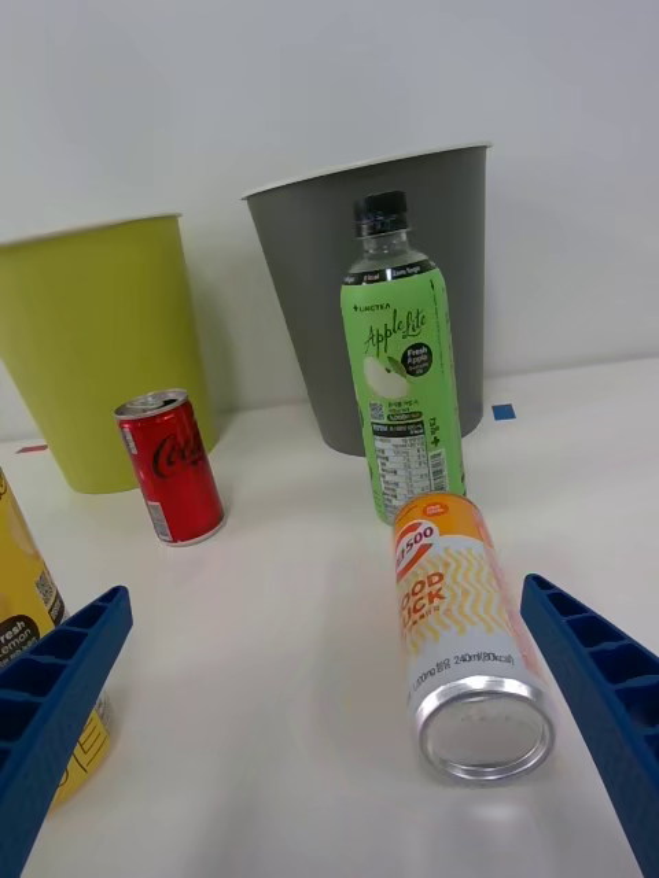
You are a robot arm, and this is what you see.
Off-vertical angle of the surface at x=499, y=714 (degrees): 1
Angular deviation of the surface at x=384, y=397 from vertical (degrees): 0
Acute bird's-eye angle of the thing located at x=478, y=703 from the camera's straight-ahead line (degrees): 7
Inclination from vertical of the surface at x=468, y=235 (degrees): 6
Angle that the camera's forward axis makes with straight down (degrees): 67
